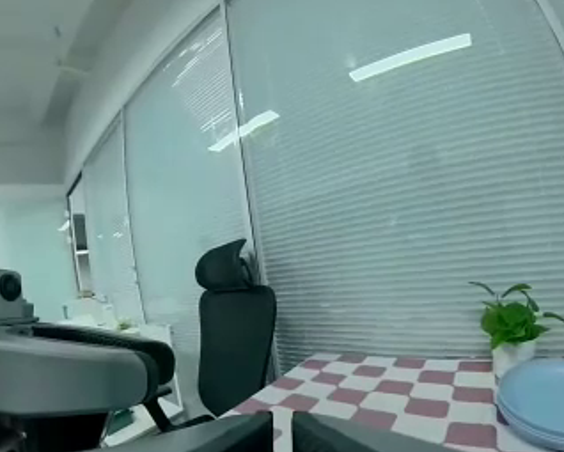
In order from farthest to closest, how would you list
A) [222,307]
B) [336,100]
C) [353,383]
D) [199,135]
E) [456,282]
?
[199,135], [222,307], [336,100], [456,282], [353,383]

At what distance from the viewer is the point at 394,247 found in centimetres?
74.5

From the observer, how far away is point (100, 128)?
80.91 inches

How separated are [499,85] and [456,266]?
1.655 feet

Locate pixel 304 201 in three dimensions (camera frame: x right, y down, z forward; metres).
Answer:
(0.076, -0.087, 0.932)

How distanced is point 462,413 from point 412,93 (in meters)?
0.813

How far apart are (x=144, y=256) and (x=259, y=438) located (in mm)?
1741

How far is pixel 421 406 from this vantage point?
41.4 cm

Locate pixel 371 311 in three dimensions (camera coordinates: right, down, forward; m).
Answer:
(0.280, 0.257, 0.773)

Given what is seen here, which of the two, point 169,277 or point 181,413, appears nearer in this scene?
point 181,413

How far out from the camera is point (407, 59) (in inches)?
28.61

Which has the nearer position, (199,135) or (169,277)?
(199,135)

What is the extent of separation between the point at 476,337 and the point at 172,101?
1714mm

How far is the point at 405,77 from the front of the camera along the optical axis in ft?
2.402

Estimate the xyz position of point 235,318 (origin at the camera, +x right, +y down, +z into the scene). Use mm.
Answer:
(-169, 325, 902)

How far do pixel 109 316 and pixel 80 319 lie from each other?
0.247m

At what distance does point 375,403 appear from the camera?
464mm

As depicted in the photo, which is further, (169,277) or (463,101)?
(169,277)

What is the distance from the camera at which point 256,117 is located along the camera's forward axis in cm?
106.3

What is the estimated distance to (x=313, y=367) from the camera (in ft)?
2.341

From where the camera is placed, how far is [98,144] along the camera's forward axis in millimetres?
2169

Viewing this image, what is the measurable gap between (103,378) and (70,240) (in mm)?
3858

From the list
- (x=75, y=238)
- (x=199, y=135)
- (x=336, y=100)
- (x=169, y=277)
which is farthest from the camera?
(x=75, y=238)
